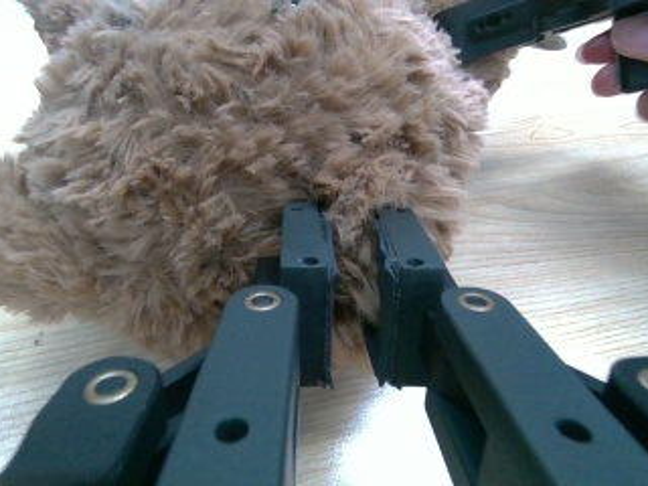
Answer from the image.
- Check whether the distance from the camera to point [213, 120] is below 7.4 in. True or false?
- true
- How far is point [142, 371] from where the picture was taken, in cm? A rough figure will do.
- roughly 6 cm
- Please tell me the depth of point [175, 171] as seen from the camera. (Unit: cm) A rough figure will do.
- roughly 9 cm
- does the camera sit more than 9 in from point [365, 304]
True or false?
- false
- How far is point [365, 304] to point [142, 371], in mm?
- roughly 48 mm
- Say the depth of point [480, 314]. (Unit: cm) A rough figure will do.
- roughly 7 cm
